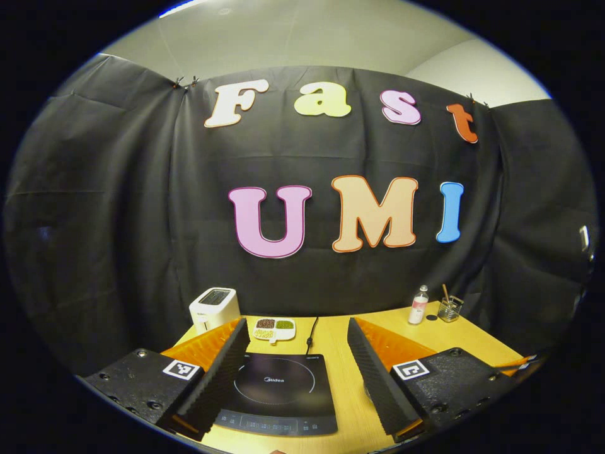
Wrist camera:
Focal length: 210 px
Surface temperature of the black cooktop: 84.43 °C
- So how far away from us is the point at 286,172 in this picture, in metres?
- 0.693 m
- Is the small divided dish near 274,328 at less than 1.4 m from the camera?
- Yes
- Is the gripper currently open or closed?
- It is open.
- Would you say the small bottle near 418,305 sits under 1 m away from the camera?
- Yes
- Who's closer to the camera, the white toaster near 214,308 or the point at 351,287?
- The white toaster near 214,308
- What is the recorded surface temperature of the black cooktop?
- 84.43 °C
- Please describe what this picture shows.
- A wide-angle view shows an open gripper above a wooden table holding a black cooktop, a white appliance, a divided dish and a bottle, with colourful letters on a black curtain behind.
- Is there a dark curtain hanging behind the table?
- Yes, there is.
